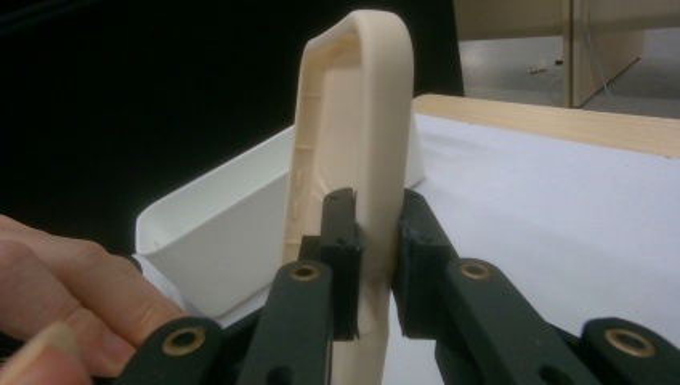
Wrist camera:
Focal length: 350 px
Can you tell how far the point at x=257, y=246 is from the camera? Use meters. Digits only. 0.301
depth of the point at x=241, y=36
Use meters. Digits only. 0.850
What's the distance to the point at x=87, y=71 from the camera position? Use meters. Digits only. 0.706
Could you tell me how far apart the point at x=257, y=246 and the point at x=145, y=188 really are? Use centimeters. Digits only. 64.9
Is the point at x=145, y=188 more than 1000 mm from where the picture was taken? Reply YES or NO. NO.
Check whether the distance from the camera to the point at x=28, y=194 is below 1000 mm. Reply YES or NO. YES.
